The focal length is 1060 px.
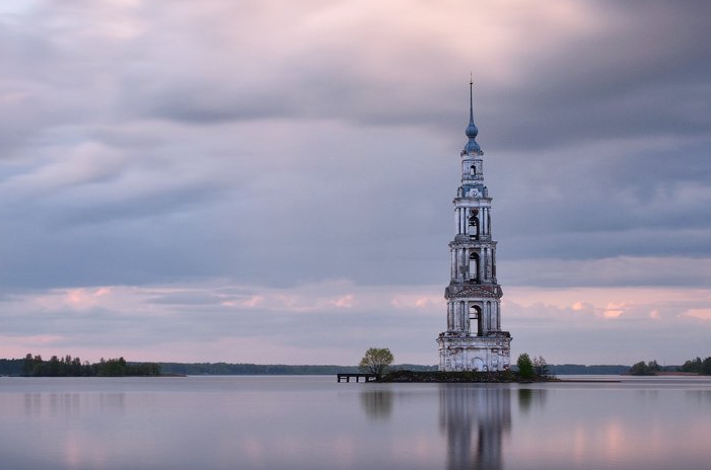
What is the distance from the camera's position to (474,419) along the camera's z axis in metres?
71.0

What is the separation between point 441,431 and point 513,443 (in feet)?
32.3

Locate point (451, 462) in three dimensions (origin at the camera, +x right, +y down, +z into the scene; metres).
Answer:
(3.95, 9.34, 43.05)

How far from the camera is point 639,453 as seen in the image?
47.0 meters

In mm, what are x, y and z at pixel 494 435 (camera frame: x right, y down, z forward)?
(7579, 10955, 57326)

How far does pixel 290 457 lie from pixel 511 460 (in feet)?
32.0

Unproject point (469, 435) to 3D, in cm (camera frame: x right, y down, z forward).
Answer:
(625, 1104, 5779)

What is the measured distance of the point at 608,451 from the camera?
158 feet

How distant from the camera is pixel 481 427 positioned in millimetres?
63264

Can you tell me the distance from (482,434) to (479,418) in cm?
1405

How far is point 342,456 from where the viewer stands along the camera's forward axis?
4608 cm

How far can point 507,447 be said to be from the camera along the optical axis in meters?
49.5

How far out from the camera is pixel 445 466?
41559mm

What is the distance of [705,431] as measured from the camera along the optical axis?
202 feet

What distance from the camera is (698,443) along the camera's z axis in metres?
52.8
